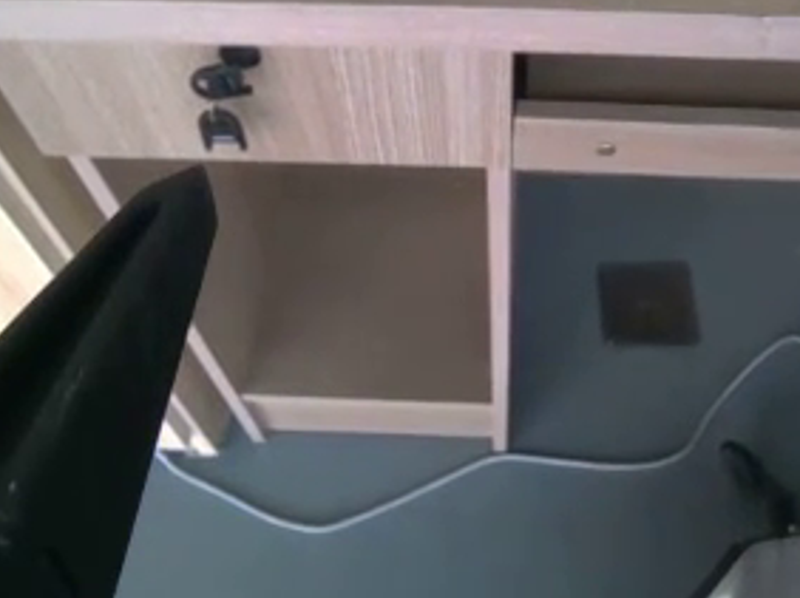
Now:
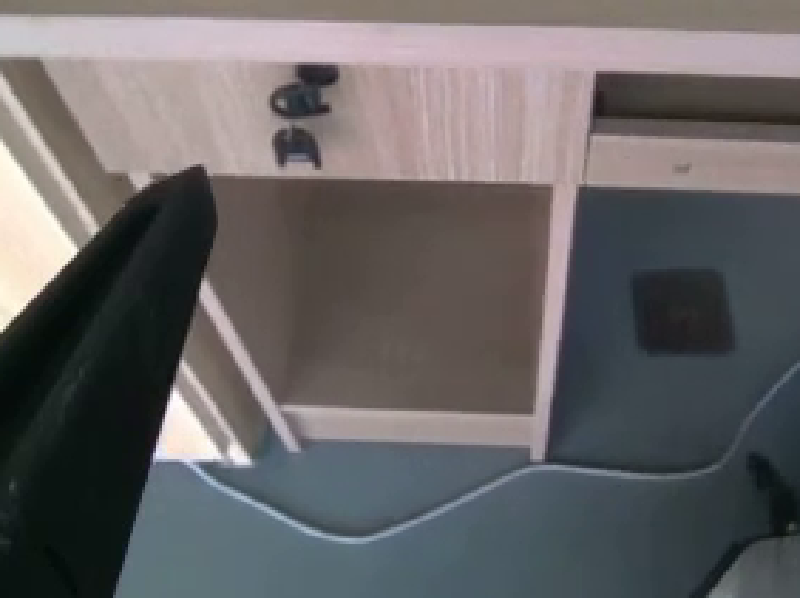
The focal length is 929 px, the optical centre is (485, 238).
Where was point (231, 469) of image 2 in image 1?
[196, 459]
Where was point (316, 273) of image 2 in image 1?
[278, 264]
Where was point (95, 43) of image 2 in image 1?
[20, 25]
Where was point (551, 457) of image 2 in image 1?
[514, 447]
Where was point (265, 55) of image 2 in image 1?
[188, 36]
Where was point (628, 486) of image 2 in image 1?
[588, 475]
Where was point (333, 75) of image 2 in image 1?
[255, 56]
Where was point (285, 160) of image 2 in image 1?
[211, 141]
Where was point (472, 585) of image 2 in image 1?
[431, 573]
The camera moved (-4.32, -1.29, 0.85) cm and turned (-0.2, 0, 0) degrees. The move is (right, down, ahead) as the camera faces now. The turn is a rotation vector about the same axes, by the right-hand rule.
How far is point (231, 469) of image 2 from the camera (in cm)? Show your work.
In image 1: (196, 459)
Lens distortion: small
Corrected for the turn = (196, 459) rotated by (0.2, 0, 0) degrees = (196, 456)
Disparity in x = 196 - 231 = -35 px
Pixels from centre = 196 - 485 = -289 px
Depth = (focal length * move right - pixels from centre * move ahead) / disparity = (929 * (-4.32) - (-289) * 0.85) / (-35) = (-4013.28 - (-245.65)) / (-35) = -3767.63 / (-35) = 107.6 cm
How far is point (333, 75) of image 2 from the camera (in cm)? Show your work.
In image 1: (255, 56)
Lens distortion: small
Corrected for the turn = (255, 56) rotated by (0.2, 0, 0) degrees = (255, 53)
Disparity in x = 255 - 333 = -78 px
Pixels from centre = 255 - 485 = -230 px
Depth = (focal length * move right - pixels from centre * move ahead) / disparity = (929 * (-4.32) - (-230) * 0.85) / (-78) = (-4013.28 - (-195.5)) / (-78) = -3817.78 / (-78) = 48.9 cm
